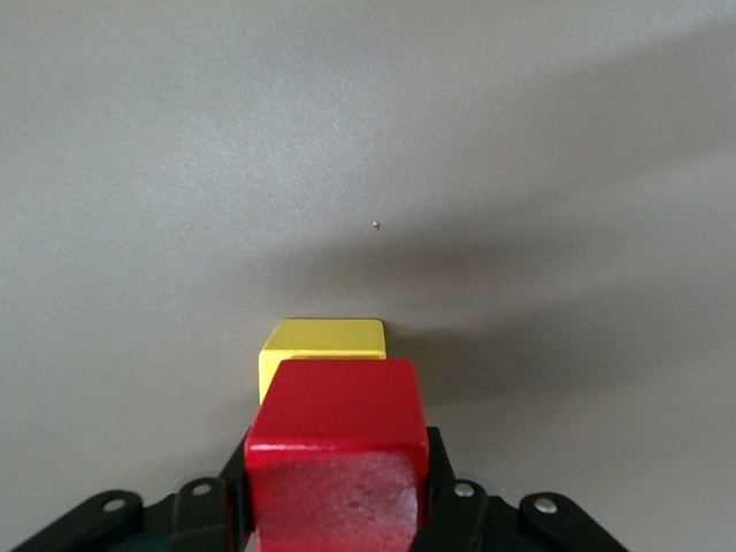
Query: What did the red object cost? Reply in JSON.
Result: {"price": null, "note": "can't tell from the photo"}
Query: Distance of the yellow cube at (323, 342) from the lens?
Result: around 0.178 meters
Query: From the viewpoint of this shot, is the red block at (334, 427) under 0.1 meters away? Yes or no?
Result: no
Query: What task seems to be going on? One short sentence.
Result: A gripper seems to be placing or stacking a red block by a yellow one.
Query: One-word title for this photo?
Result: Blocks
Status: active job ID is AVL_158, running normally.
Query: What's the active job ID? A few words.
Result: It's AVL_158.
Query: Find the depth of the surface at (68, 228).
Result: around 0.202 meters
